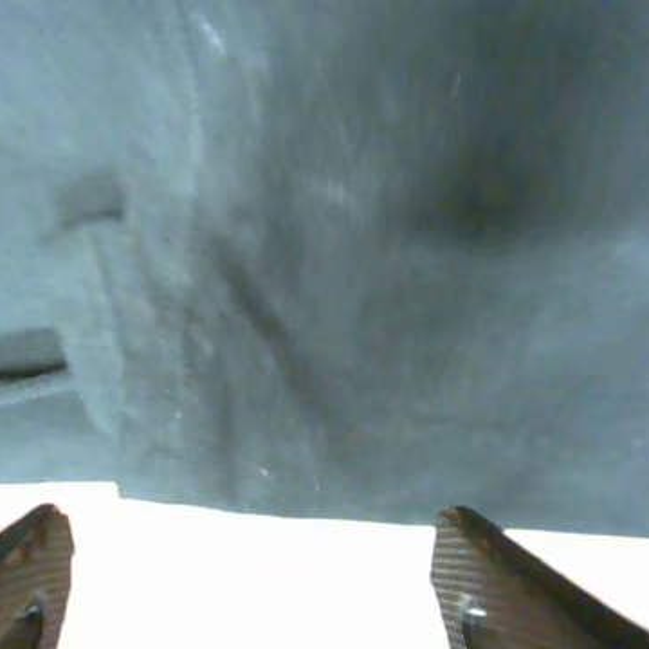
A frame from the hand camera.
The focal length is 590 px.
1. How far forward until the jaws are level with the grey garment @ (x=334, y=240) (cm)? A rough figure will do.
About 9 centimetres along the axis.
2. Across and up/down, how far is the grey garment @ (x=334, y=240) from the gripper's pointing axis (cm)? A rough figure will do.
The gripper should go 2 centimetres right and 2 centimetres up.
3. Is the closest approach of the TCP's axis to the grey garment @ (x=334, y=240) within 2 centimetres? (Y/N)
N
